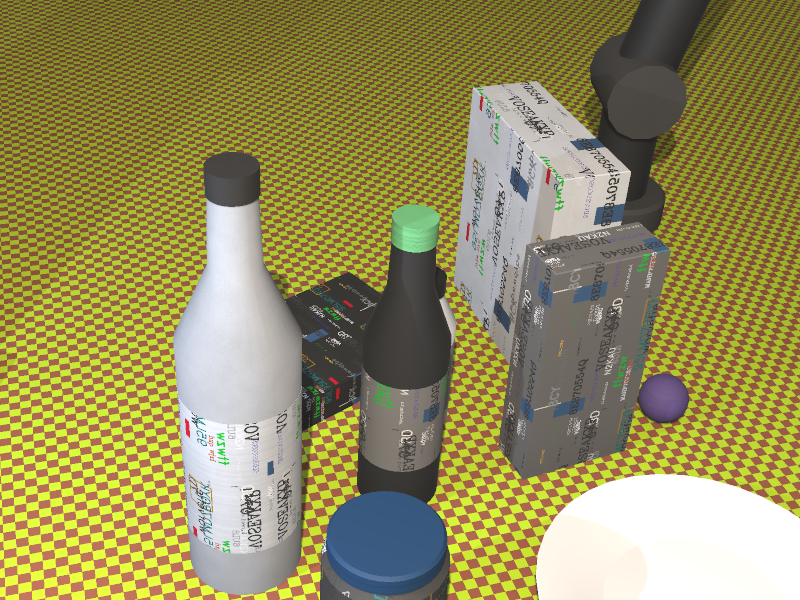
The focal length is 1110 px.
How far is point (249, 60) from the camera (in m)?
1.451
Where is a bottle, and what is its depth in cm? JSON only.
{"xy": [239, 397], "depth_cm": 64.0}
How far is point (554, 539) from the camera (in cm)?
76.7
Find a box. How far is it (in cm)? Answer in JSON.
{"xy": [526, 194], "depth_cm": 86.9}
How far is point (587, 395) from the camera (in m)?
0.816
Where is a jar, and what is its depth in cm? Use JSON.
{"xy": [385, 550], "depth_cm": 63.8}
